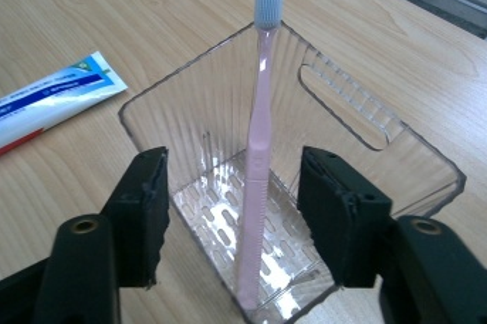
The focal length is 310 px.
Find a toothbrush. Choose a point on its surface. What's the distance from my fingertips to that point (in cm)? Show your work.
Where the fingertips would meet: pixel (232, 171), depth ≈ 11.2 cm
Toothbrush: pixel (257, 135), depth ≈ 15.7 cm
Ahead = object depth − fingertip depth = 15.7 − 11.2 = 4.5 cm
Right of the fingertips ≈ 1.6 cm
Down from the fingertips ≈ -1.5 cm
Total distance = √(ahead² + right² + down²) = √(4.5² + 1.6² + (-1.5)²) = 5.0 cm
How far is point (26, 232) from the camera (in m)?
0.224
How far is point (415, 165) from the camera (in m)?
0.120
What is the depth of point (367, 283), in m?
0.077
